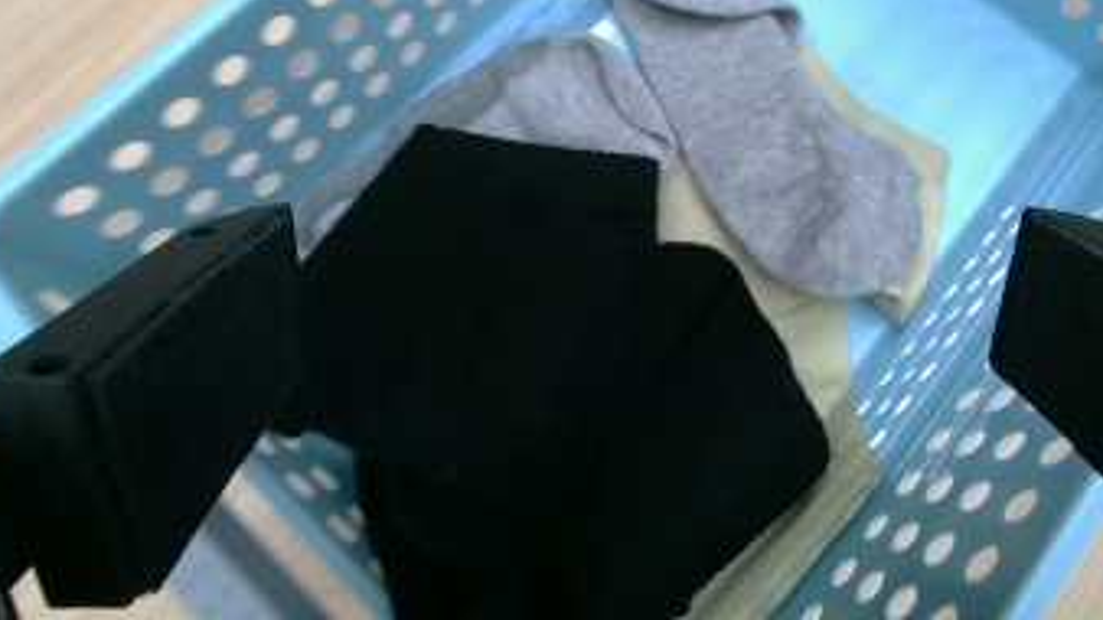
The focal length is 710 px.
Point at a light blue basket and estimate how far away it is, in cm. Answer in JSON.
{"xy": [1065, 34], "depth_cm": 24.9}
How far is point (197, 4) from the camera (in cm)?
25.4
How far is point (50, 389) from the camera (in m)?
0.05
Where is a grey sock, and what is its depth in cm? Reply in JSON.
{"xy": [810, 187], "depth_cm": 21.6}
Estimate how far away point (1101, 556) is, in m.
0.21
